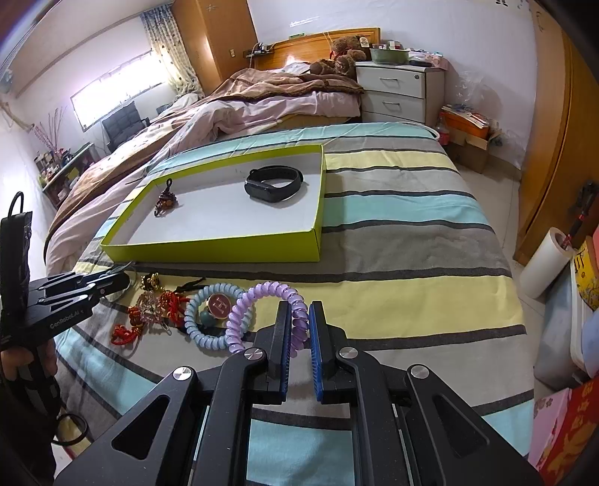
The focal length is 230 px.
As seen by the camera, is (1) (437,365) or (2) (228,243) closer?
(1) (437,365)

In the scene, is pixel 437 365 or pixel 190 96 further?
pixel 190 96

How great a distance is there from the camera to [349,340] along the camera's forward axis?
135mm

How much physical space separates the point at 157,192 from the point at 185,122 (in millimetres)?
1073

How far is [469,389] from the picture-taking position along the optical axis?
0.091 m

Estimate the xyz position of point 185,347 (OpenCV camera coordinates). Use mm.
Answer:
(-85, 74, 150)

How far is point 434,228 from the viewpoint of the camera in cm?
17.5

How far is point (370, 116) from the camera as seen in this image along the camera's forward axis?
110.0cm

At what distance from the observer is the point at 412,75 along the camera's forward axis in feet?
2.439

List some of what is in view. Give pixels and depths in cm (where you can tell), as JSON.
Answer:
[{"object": "striped cover", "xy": [392, 232], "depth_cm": 18.3}, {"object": "wooden wardrobe", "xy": [553, 149]}, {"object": "blue spiral tie", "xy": [209, 325]}, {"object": "black wristband", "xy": [275, 183]}, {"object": "lime-green shallow box", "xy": [224, 254], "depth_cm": 18.6}, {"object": "beaded dark-red bracelet", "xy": [167, 200]}]

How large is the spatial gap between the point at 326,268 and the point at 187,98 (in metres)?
2.856

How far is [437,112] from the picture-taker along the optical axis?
0.956 m

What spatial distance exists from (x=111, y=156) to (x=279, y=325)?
2061mm

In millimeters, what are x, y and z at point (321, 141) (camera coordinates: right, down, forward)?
(36, -169, 327)

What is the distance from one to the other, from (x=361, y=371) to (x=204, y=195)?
0.935ft

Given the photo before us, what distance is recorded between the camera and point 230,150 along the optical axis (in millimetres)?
378

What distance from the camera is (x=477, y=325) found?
115 millimetres
